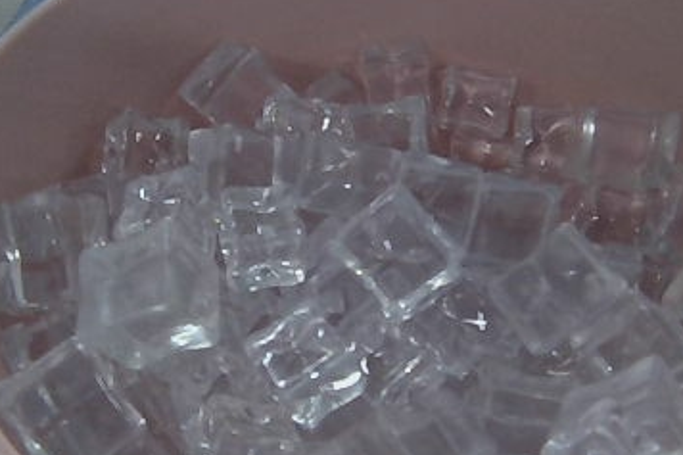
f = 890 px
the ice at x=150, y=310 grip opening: 3.2 cm.
